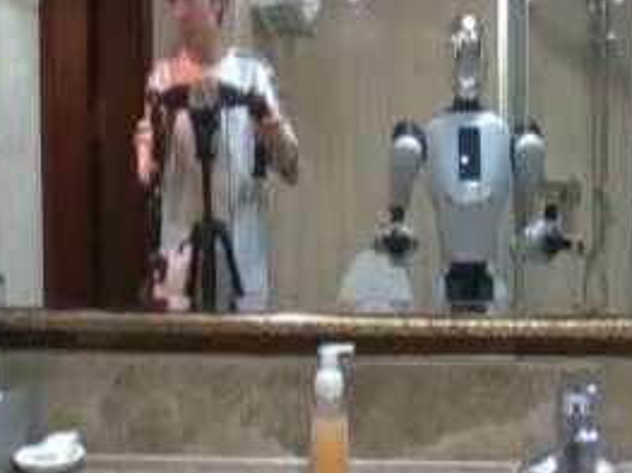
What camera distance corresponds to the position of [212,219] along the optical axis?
2178mm

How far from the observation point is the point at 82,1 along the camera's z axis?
248.4 centimetres

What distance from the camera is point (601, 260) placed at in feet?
10.09

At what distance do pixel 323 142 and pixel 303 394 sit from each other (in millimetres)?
2153

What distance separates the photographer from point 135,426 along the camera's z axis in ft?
4.02

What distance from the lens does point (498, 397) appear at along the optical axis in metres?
1.17

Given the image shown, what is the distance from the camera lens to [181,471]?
1.17 metres

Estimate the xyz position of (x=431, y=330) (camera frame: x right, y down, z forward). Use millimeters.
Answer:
(174, 105, 1151)

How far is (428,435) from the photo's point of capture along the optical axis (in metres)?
1.18

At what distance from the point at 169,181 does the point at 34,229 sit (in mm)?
547

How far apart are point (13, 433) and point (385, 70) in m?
2.35

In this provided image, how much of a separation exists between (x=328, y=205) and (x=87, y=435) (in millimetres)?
2123

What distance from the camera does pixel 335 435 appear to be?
42.26 inches

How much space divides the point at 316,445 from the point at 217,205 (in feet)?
3.88

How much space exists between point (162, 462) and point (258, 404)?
0.16 metres

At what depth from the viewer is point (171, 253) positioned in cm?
225.2

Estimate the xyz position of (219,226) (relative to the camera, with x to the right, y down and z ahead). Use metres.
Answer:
(-0.265, -0.020, 2.193)

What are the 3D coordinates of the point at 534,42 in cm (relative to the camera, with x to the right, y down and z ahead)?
(90.8, -60.4, 317.2)
